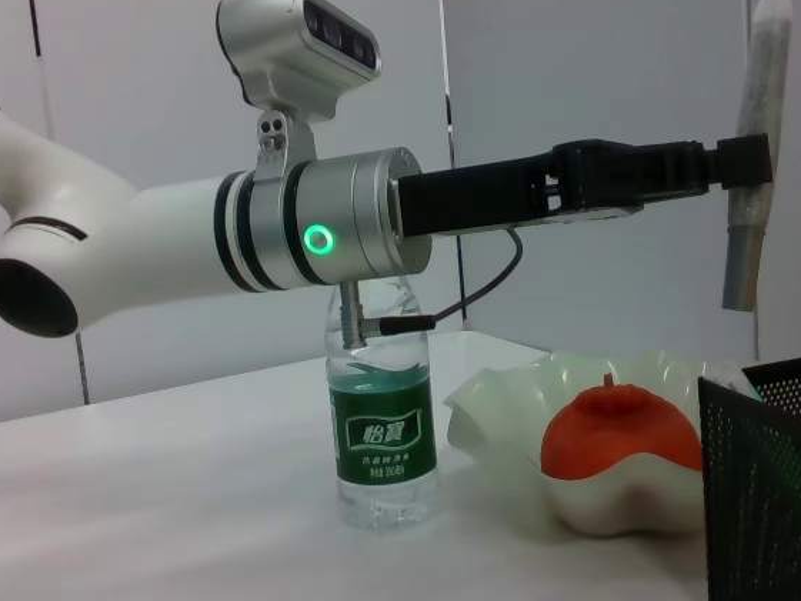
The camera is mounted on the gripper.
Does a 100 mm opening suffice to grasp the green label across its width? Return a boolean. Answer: True
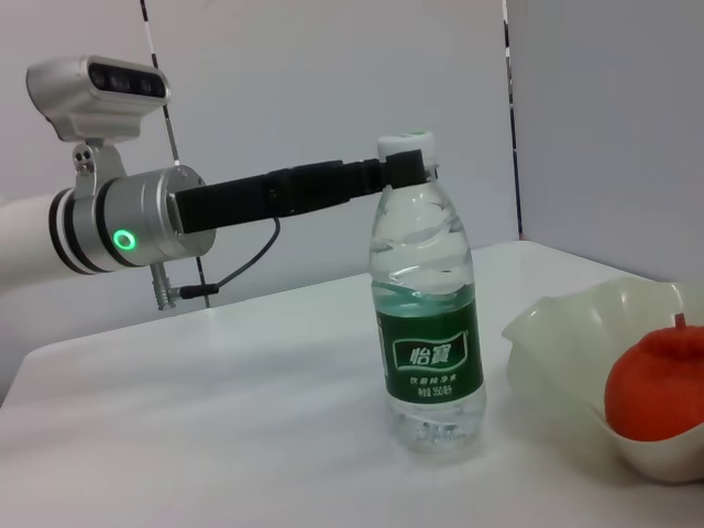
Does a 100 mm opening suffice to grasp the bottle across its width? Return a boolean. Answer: True
